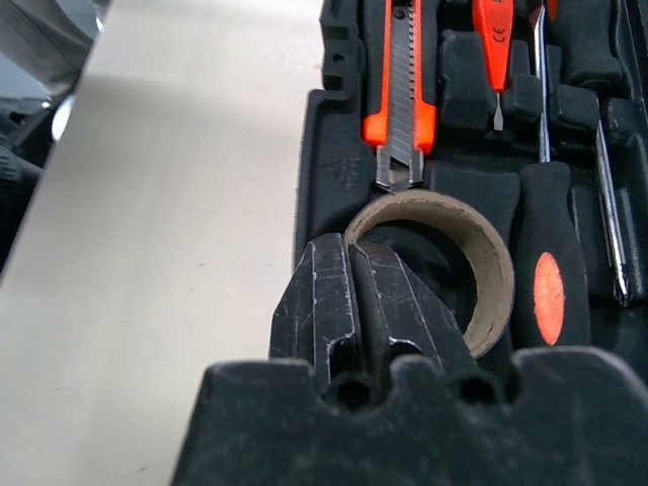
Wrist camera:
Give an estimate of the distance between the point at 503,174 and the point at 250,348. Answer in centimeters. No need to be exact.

About 12 centimeters.

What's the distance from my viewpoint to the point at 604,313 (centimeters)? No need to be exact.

About 15 centimeters.

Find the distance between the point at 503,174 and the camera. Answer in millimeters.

About 156 millimeters.

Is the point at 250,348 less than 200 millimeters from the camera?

Yes.

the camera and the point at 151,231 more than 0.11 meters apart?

Yes.

